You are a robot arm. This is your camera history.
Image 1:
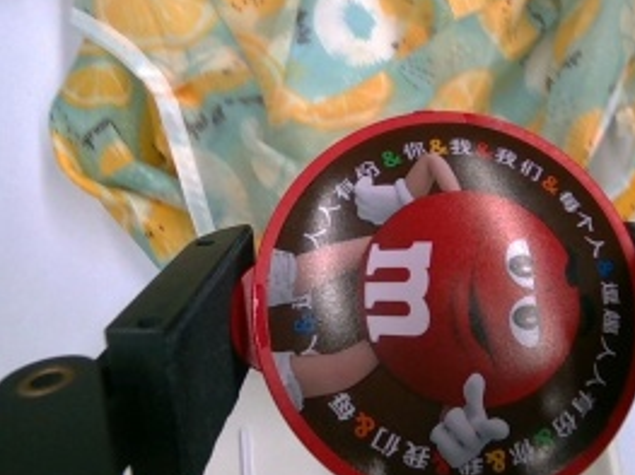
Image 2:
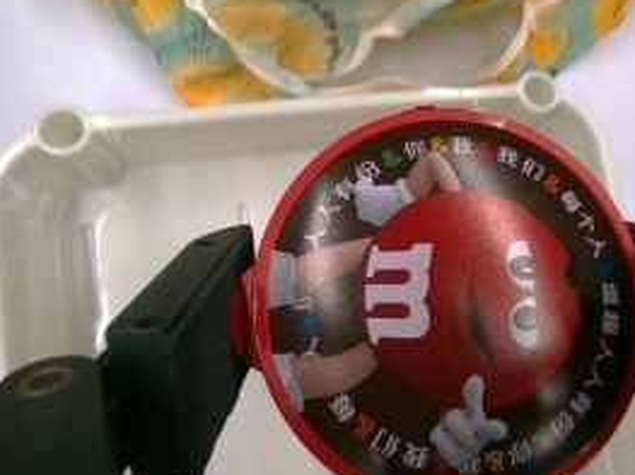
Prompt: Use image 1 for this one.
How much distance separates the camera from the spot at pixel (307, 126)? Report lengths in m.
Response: Approximately 0.23 m

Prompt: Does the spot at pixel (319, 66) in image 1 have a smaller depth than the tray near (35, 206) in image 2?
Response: No

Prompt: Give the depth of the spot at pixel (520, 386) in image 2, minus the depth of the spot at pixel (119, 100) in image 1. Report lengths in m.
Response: -0.12 m

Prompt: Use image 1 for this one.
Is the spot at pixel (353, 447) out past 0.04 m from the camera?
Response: Yes

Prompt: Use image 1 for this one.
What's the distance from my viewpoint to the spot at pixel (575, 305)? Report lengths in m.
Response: Approximately 0.08 m

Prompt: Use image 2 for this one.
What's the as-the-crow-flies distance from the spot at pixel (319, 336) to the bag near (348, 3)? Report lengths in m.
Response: Approximately 0.14 m

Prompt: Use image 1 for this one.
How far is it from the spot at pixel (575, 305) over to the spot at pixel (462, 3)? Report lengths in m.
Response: Approximately 0.21 m

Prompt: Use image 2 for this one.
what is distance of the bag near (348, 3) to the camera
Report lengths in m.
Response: Approximately 0.18 m

